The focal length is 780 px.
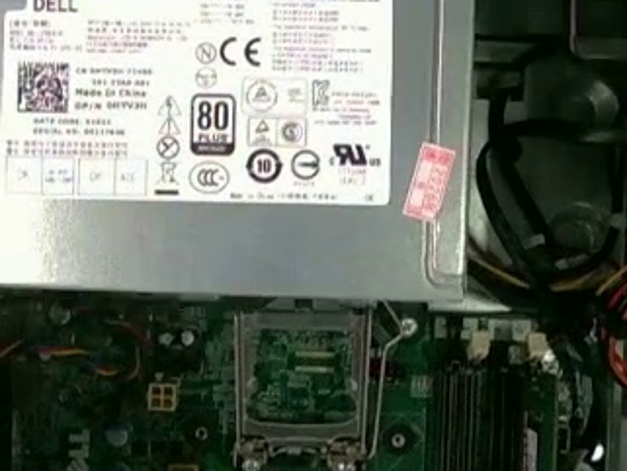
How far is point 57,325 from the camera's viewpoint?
291 mm

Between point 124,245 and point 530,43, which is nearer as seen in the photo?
point 124,245

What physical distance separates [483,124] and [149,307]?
150 mm

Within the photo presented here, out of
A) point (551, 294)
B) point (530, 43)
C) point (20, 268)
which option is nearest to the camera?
point (20, 268)

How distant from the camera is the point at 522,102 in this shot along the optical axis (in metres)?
0.315

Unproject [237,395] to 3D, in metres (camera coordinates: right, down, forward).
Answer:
(-0.029, 0.061, 0.292)

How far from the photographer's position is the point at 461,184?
0.157 meters

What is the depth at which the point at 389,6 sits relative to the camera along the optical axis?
158 mm

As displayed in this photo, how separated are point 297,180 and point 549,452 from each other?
161mm

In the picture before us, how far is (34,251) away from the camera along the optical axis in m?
0.152

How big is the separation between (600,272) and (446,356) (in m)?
0.067

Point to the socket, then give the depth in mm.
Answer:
[307,380], 295 mm

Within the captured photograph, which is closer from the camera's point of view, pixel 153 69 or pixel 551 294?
pixel 153 69

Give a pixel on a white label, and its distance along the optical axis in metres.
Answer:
[182,98], 0.154 metres

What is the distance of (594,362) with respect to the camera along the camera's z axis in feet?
0.959

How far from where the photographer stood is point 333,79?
156 mm

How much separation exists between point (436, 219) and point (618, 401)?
0.197 m

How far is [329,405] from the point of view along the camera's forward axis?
0.295 meters

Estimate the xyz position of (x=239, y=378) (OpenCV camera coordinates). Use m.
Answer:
(-0.028, 0.054, 0.292)
